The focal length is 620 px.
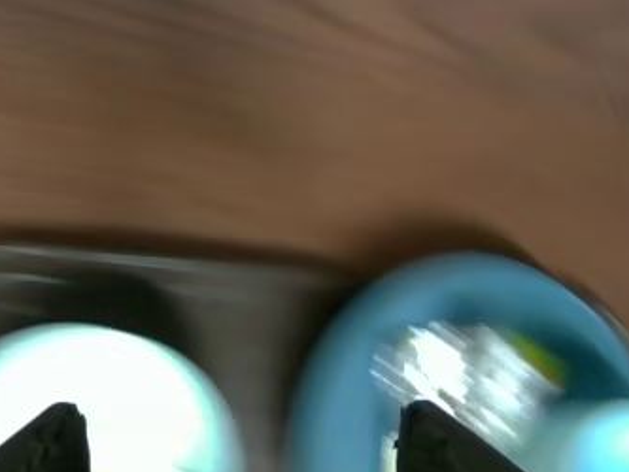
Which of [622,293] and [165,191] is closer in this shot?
[165,191]

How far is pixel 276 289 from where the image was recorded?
332mm

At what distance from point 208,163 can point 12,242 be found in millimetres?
110

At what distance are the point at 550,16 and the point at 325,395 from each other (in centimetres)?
30.5

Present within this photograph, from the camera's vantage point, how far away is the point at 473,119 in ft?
1.318

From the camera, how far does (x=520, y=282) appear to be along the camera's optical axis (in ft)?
1.121

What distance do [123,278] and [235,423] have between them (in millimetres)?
93

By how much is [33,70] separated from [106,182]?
7.1 centimetres

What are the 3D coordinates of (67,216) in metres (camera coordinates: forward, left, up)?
(0.297, 0.125, 0.010)

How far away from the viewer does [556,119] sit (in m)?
0.427

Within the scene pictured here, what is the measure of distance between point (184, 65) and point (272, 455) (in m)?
0.215

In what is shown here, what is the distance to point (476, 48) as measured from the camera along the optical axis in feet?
1.355

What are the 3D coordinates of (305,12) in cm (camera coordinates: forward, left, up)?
(36.9, 0.6, 13.6)

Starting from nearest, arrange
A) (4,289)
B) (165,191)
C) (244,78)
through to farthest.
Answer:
1. (4,289)
2. (165,191)
3. (244,78)

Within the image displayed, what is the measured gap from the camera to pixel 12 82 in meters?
0.297

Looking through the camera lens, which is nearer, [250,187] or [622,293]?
[250,187]

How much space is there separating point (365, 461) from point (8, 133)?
24.9cm

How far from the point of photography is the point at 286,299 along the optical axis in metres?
0.333

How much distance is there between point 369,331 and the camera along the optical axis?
13.41 inches

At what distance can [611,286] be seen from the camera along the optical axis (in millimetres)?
418

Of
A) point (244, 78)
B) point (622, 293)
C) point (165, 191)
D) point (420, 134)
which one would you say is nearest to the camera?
point (165, 191)

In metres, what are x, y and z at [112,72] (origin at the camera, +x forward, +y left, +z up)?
(0.318, 0.109, 0.088)

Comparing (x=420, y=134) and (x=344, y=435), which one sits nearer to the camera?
(x=344, y=435)
